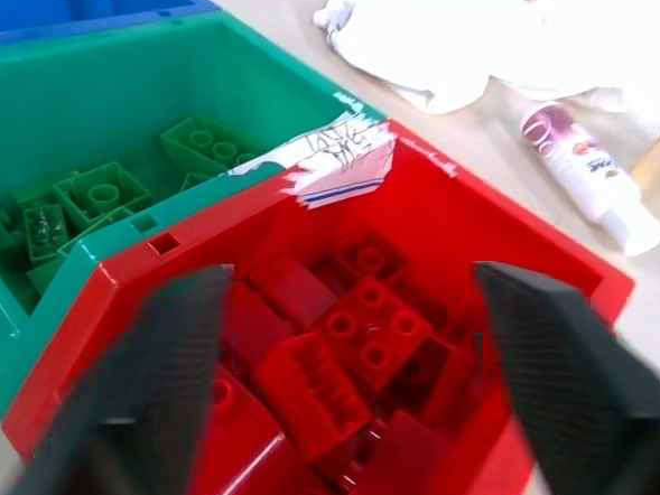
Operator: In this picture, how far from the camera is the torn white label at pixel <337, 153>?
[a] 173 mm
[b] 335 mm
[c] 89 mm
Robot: a
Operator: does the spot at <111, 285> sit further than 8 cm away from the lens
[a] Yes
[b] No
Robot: a
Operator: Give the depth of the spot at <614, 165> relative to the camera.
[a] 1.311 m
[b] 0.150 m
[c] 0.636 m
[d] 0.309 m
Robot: d
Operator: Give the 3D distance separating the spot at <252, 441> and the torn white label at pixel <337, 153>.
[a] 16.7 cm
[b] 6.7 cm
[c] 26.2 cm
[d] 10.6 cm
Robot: d
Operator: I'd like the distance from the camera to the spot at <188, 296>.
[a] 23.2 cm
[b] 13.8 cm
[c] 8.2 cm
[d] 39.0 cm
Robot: c
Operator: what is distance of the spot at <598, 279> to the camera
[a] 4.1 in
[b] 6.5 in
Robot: b
